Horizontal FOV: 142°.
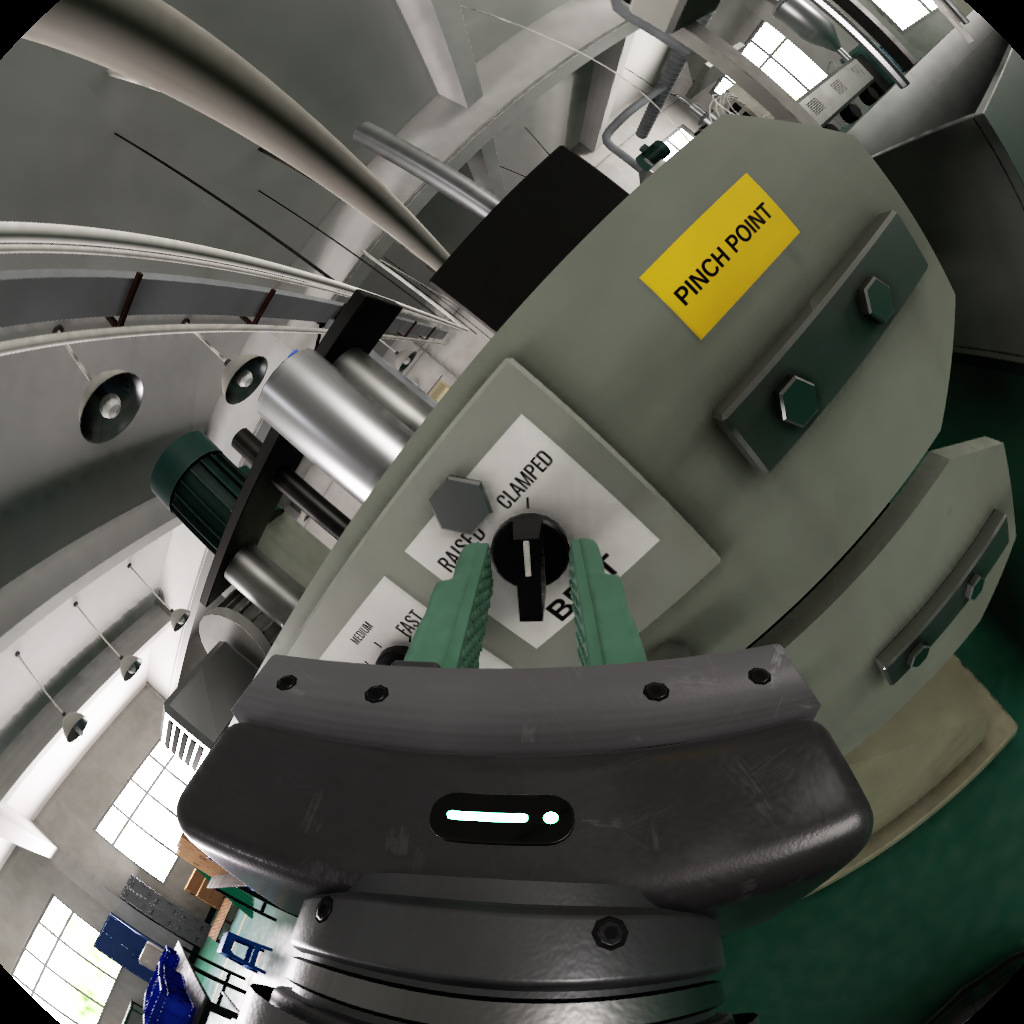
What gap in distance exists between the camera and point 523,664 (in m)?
0.205

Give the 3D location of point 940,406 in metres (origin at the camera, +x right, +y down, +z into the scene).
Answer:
(0.250, -0.062, 0.140)

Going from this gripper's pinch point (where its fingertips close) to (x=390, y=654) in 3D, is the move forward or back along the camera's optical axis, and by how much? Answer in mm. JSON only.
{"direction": "forward", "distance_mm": 35}

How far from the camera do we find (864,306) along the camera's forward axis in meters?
0.116

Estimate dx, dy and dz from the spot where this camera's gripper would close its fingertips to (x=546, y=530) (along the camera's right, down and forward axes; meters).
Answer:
(0.007, -0.013, 0.004)

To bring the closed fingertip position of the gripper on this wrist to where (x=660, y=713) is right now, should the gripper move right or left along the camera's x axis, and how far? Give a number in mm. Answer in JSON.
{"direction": "right", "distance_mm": 17}

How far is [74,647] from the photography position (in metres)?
3.105

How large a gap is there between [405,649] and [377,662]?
19 millimetres

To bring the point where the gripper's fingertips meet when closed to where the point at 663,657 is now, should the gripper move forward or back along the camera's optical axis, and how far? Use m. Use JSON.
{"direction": "forward", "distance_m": 0.030}

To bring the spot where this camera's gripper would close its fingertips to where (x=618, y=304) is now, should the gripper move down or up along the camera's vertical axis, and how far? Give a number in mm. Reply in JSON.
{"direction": "up", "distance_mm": 103}

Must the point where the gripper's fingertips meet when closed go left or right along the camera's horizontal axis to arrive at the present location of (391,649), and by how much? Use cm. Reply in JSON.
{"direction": "left", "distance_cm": 7.0}

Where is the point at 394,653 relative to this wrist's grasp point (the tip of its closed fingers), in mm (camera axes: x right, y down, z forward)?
(-68, 52, 35)

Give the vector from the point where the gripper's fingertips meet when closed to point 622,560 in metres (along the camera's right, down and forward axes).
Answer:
(0.042, 0.001, 0.017)

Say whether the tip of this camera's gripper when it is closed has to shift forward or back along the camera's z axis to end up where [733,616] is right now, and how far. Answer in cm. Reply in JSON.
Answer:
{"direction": "forward", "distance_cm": 3.2}

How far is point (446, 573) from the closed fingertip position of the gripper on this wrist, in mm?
46

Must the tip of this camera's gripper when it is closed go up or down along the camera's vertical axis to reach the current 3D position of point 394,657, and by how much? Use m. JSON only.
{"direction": "down", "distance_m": 0.055}

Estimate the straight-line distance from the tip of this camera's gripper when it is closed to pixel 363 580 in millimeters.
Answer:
87

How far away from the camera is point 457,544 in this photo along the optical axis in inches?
7.13
